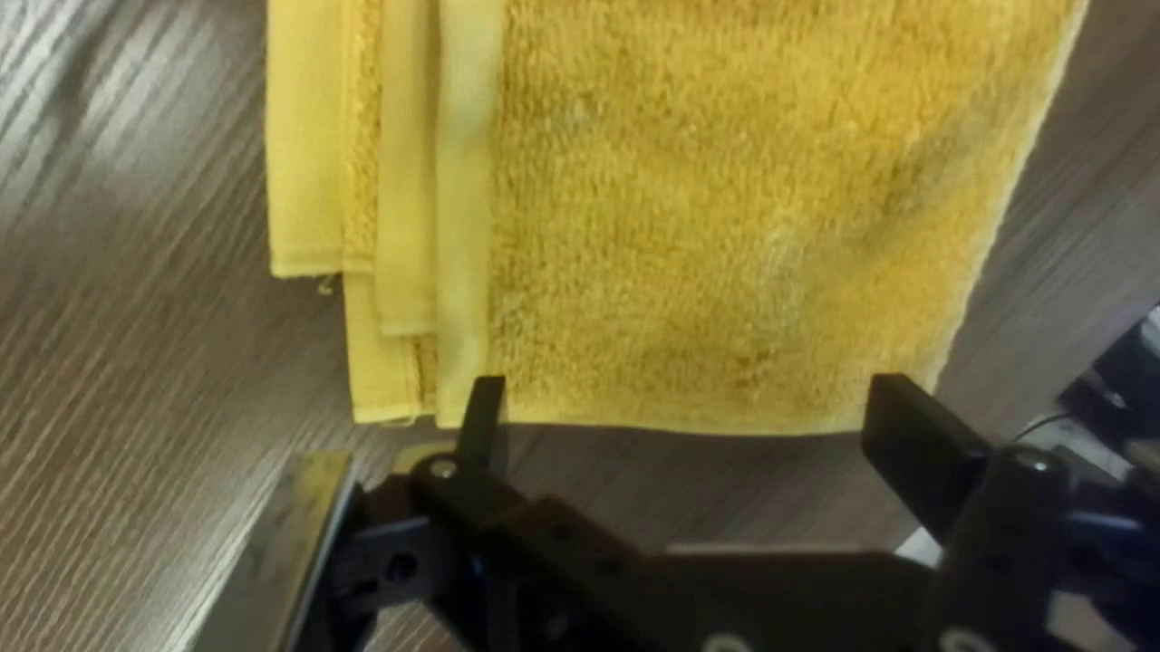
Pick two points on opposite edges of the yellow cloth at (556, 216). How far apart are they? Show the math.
Actual size: about 18.7 cm
Opposite edges: (270, 216), (1000, 216)
Size in the image = 1000 - 270 = 730 px
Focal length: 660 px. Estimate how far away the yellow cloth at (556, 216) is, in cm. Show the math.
Depth = focal length * actual size / size in the image = 660 * 18.7 / 730 = 16.9 cm
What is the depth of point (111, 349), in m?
0.160
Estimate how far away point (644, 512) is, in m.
0.223
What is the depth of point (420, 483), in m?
0.111
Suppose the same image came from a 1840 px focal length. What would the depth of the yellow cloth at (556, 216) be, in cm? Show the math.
Depth = focal length * actual size / size in the image = 1840 * 18.7 / 730 = 47.1 cm
